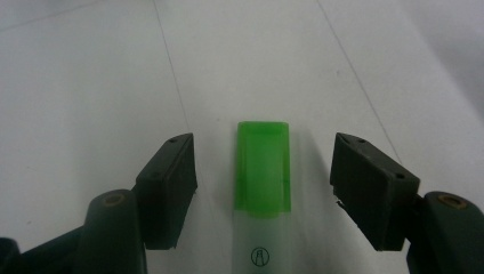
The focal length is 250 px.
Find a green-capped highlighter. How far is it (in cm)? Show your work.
Location: (263, 185)
Edges: (235, 198), (290, 198)
Apparent size = 290 - 235 = 55 px
Actual size ≈ 2.3 cm
Distance = focal length * actual size / apparent size = 250 * 2.3 / 55 = 10.5 cm
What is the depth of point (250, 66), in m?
0.134
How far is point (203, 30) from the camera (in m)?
0.141
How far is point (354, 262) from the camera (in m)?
0.107
